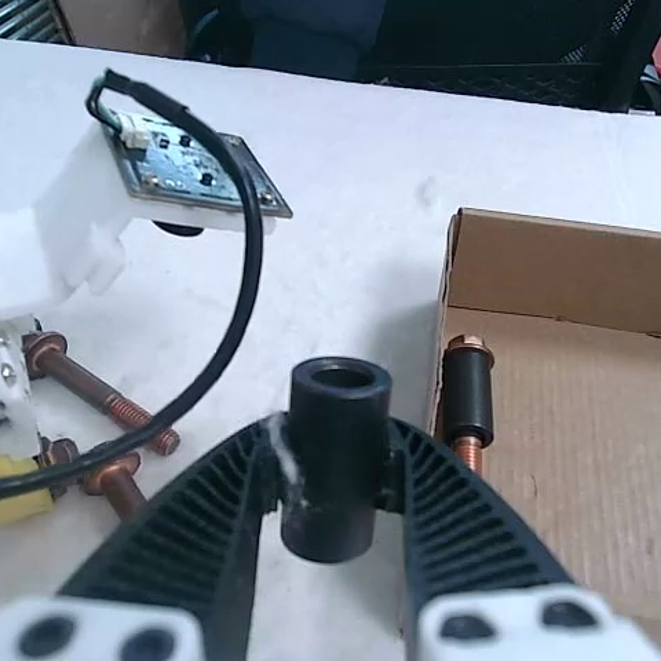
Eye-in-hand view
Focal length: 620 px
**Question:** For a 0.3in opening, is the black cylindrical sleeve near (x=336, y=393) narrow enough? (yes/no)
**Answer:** no

